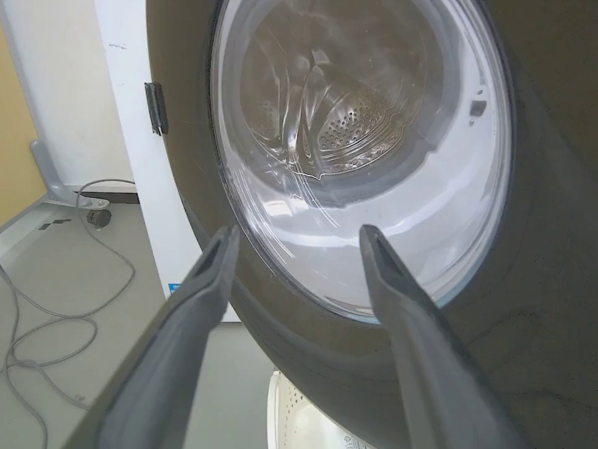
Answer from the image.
* **the point at column 51, row 220 depth estimate:** 99 cm.
* **deeper of the point at column 287, row 395 and the point at column 35, row 207:** The point at column 35, row 207.
* **distance from camera to the point at column 132, row 329:** 67 cm.
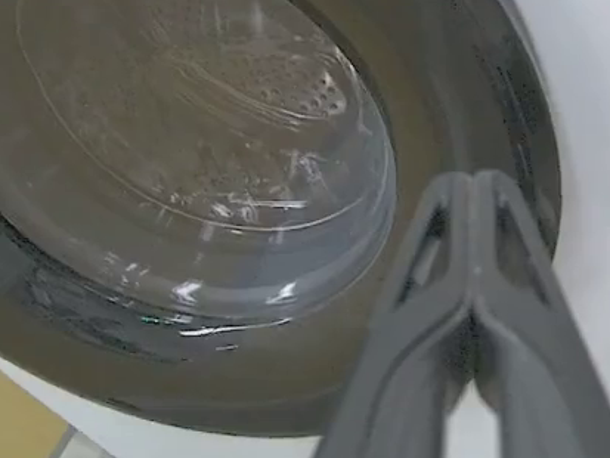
* **the point at column 234, row 355 depth estimate:** 57 cm.
* **deeper of the point at column 76, row 77 and the point at column 440, row 352:** The point at column 76, row 77.
* **distance from camera to the point at column 210, row 225:** 57 cm.
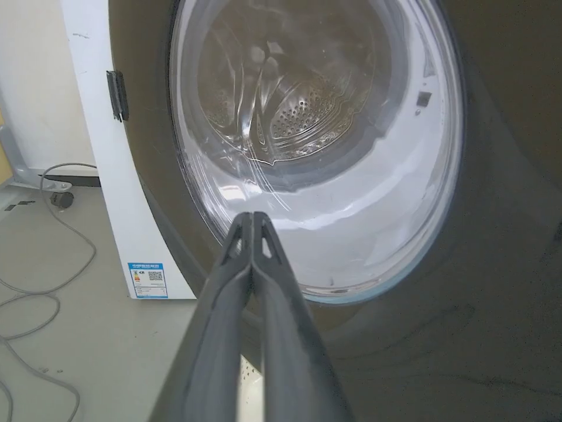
* **the point at column 160, row 273 depth estimate:** 58 cm.
* **deeper of the point at column 62, row 178 and the point at column 98, row 34:** The point at column 62, row 178.
* **distance from camera to the point at column 34, row 237:** 77 cm.
